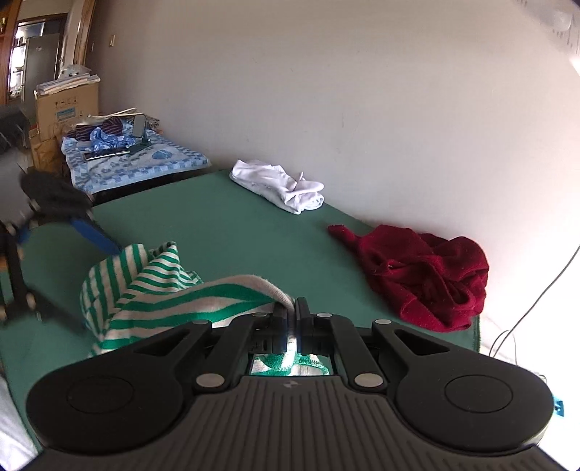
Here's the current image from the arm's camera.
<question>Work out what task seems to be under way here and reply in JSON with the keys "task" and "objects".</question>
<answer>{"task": "handling or sorting crumpled garments on a table", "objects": ["striped cloth item", "dark red cloth item", "white cloth item"]}</answer>
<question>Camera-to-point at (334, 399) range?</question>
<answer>5.1 cm.</answer>
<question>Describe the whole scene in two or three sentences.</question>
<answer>A black gripper reaches over a green surface where a green and white striped cloth item lies bunched up, with crumpled white and dark red cloth items further back against a plain pale wall. Part of another dark robotic-looking device shows at the left edge. Behind it, a blue patterned cloth with assorted items on it and a stack of cardboard boxes can be seen.</answer>
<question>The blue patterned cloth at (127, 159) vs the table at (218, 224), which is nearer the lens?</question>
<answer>The table.</answer>
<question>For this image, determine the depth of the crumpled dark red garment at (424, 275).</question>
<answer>46.2 cm.</answer>
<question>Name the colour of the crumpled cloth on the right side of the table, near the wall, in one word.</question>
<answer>Red</answer>
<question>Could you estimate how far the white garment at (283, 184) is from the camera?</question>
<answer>69.0 cm.</answer>
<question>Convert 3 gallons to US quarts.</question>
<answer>Three US gallons is equal to 12 US quarts.</answer>
